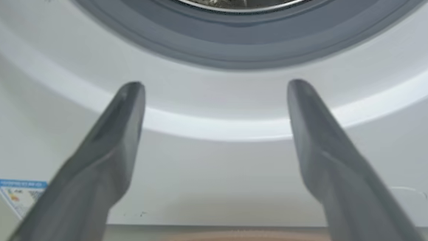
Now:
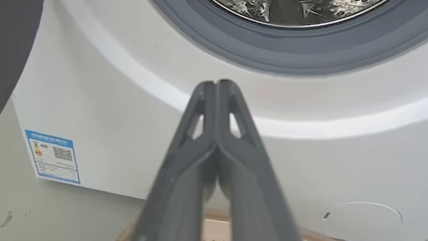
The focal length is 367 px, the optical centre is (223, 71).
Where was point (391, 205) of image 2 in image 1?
[413, 186]
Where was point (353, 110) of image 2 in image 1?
[352, 94]
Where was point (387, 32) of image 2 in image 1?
out of view
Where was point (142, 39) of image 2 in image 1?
[91, 59]
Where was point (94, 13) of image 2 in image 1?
[27, 40]
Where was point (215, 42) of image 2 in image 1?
[176, 47]
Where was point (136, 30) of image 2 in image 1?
[81, 50]
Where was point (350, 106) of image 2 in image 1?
[348, 90]
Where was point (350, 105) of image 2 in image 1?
[347, 89]
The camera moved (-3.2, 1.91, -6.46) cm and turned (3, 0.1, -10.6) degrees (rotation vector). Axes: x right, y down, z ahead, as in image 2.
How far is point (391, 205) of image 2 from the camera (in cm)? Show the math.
Match in image 1: (413, 186)
Lens distortion: small
Corrected for the turn = (413, 186) rotated by (-3, -0.1, 10.6) degrees = (389, 241)
Shift in y = 241 − 205 = 36 px
Pixels from centre = 241 − 71 = 170 px
Depth = (focal length × move down − pixels from centre × move ahead) / shift = (367 × 1.91 − 170 × (-6.46)) / 36 = (700.97 − (-1098.2)) / 36 = 1799.17 / 36 = 50.0 cm
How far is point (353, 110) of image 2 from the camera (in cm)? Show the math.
Match in image 1: (352, 94)
Lens distortion: small
Corrected for the turn = (352, 94) rotated by (-3, -0.1, 10.6) degrees = (344, 137)
Shift in y = 137 − 110 = 27 px
Pixels from centre = 137 − 71 = 66 px
Depth = (focal length × move down − pixels from centre × move ahead) / shift = (367 × 1.91 − 66 × (-6.46)) / 27 = (700.97 − (-426.36)) / 27 = 1127.33 / 27 = 41.8 cm
